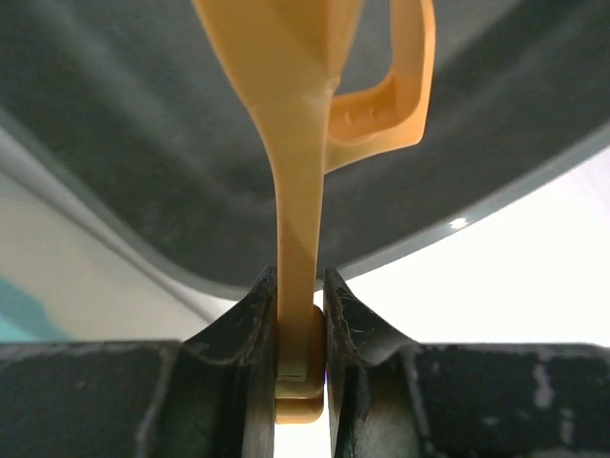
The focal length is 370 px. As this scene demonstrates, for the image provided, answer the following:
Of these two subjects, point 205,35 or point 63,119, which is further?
point 205,35

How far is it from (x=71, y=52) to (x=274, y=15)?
15.2 centimetres

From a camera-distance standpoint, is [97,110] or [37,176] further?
[37,176]

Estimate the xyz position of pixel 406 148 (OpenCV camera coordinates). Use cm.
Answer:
(4.7, -3.8, 17.5)

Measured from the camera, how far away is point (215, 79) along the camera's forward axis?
0.575ft

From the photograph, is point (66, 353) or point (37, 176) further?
point (37, 176)

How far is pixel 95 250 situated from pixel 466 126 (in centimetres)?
20.5

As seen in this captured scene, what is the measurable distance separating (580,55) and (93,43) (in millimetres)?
207

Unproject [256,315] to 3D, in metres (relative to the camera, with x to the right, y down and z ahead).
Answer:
(-0.013, 0.022, 0.094)

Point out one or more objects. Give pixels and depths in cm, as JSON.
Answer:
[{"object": "orange slotted scoop", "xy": [300, 191], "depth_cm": 8.6}]

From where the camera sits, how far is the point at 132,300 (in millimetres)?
201

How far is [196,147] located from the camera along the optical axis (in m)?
0.189

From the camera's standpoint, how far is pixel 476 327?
0.762 feet

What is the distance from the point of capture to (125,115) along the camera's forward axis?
0.174 meters

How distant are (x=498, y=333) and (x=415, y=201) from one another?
0.136 metres

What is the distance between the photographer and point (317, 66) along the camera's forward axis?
0.231 feet

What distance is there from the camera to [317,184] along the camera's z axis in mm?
85

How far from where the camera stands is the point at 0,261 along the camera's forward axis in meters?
0.153
